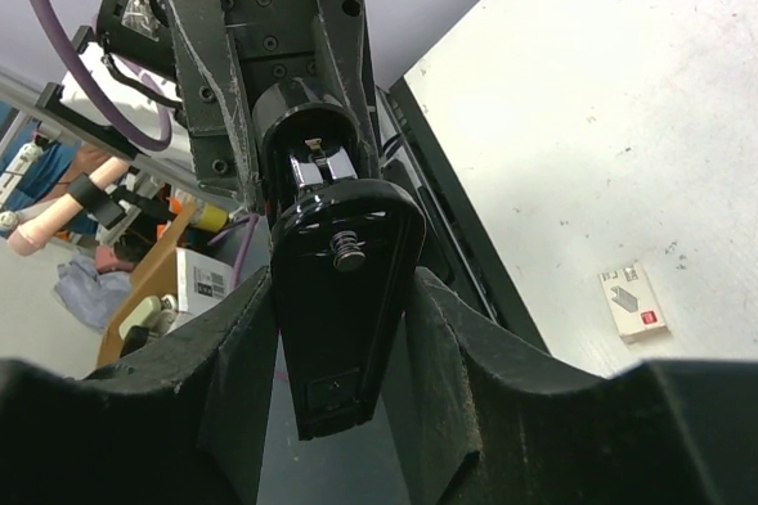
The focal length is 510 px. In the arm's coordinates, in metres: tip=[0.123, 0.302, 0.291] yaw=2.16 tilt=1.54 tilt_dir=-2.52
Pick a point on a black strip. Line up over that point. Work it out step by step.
Black strip: at (514, 316)
Where the gripper would land: (681, 445)
Error right in the picture ≈ -0.093 m
Error up in the picture ≈ 0.121 m
Picture right, in the arm's axes = (cos(yaw), sin(yaw)) = (cos(2.16), sin(2.16)) = (-0.556, 0.831)
Picture up, in the arm's axes = (-sin(yaw), cos(yaw)) = (-0.831, -0.556)
Move = error right * picture right + error up * picture up = -0.093 * (-0.556, 0.831) + 0.121 * (-0.831, -0.556) = (-0.049, -0.145) m
Goal = tip + move = (0.123, 0.302) + (-0.049, -0.145) = (0.074, 0.157) m
Distance to move = sqrt((-0.049)^2 + (-0.145)^2) = 0.153 m
Lined up to begin with (within 0.02 m)? 0.153 >= 0.02, so no
